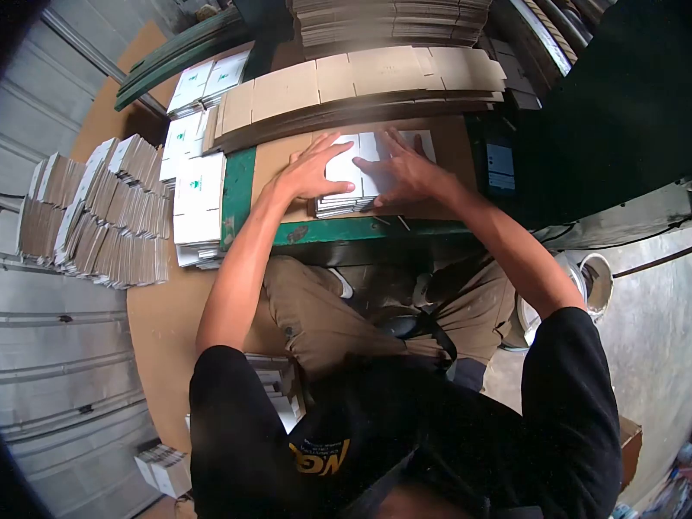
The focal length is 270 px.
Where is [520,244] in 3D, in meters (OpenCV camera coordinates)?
(0.230, -0.019, 0.297)

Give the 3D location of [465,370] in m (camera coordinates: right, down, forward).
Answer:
(0.254, 0.242, 0.495)

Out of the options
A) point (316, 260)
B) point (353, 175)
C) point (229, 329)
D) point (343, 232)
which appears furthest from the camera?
point (316, 260)

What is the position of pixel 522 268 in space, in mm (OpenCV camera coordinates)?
(229, 12, 291)

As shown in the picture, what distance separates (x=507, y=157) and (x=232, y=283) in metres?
0.604

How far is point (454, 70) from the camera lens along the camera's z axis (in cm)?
43.2

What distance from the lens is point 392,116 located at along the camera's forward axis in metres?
0.526

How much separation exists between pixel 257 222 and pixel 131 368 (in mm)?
1985

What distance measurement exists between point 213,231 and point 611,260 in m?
2.051

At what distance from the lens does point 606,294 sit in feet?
2.757

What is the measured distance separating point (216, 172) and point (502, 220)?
0.621 meters

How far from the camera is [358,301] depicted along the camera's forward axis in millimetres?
1166

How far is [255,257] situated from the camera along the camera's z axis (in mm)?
363

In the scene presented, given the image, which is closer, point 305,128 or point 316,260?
point 305,128

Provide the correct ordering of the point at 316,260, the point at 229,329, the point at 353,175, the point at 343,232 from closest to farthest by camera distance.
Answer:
the point at 229,329 < the point at 353,175 < the point at 343,232 < the point at 316,260

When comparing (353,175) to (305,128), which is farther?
(305,128)

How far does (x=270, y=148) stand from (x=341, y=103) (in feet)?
0.711

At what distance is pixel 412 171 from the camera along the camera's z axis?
0.399m

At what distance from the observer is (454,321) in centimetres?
56.9

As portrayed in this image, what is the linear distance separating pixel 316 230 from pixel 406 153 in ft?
0.783

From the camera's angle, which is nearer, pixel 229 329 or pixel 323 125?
pixel 229 329

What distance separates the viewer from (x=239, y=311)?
330mm

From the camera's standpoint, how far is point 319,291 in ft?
2.059
